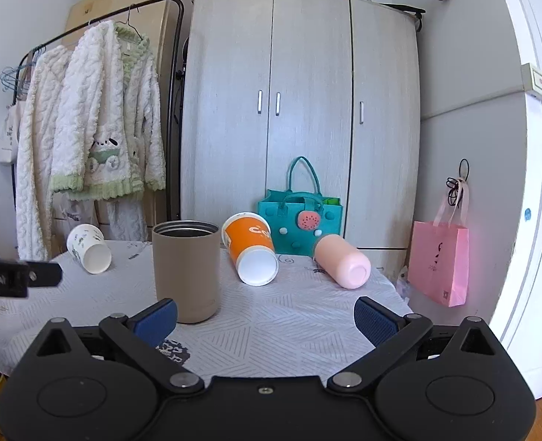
Say how far point (378, 203) is from point (89, 275). Answer in centimetres. Answer in JSON. -> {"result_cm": 111.7}
between point (89, 275) and point (43, 282) which is further from camera
Answer in JSON. -> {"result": "point (89, 275)"}
What's the camera depth reading for point (378, 203) in centimetres? Answer in JSON. -> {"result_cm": 115.9}
Seen from the camera, which is farther off, point (407, 151) or point (395, 303)? Answer in JSON. -> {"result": "point (407, 151)"}
Which is closest to the camera between point (62, 205) and point (120, 171)? Answer in JSON. -> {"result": "point (120, 171)"}
dist point (120, 171) to point (62, 205) in centimetres? Answer in JSON. -> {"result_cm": 68.2}
